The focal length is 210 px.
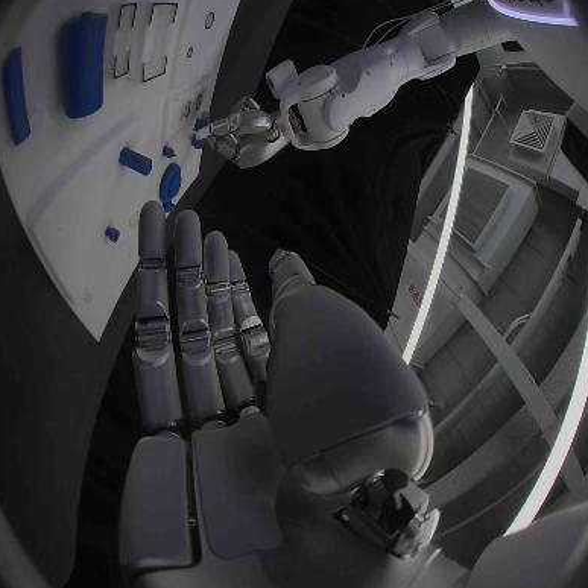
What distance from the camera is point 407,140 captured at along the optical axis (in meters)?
0.992

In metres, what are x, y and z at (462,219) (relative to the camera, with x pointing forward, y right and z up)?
(1.933, 2.053, 0.709)

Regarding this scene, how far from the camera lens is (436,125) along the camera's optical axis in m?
0.984

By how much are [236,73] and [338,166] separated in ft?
2.351

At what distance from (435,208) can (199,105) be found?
3.111 m

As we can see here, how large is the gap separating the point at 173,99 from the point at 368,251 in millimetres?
1145

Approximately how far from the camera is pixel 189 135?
306mm

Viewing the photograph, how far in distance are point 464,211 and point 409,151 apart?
165.2cm

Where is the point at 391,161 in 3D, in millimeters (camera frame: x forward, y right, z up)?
(1013, 563, 609)

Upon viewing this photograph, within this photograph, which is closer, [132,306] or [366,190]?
[132,306]

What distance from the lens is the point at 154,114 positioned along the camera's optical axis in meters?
0.179

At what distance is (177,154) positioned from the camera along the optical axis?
0.293m

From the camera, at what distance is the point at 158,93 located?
0.166 metres

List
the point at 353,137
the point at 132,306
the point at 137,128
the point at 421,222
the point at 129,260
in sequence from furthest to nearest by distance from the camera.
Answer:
1. the point at 421,222
2. the point at 353,137
3. the point at 132,306
4. the point at 129,260
5. the point at 137,128

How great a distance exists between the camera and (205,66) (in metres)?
0.220

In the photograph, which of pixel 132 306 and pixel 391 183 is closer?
pixel 132 306

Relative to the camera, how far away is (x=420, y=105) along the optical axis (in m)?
0.924

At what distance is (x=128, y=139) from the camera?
0.499 ft

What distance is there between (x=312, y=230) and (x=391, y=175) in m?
0.553

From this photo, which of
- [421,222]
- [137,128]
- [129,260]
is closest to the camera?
[137,128]

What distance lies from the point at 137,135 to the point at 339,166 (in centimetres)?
97.9

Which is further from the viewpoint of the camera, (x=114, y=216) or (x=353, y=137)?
(x=353, y=137)

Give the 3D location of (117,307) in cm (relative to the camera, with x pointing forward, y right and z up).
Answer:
(27.2, -29.8, -2.1)
